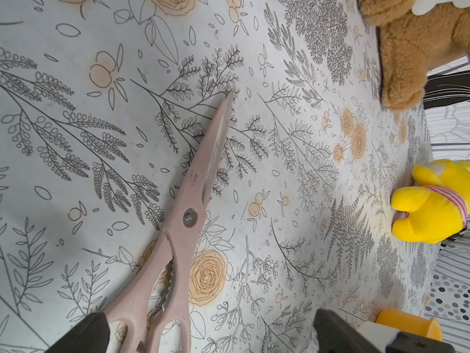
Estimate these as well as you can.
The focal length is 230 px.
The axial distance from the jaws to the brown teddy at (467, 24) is 223 mm.
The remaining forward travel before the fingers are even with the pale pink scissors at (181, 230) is 54 mm.
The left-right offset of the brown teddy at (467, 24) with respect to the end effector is 274 mm right.
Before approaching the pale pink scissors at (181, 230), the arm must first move 15 mm left and 5 mm up.
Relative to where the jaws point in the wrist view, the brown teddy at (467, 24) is 130 mm up.
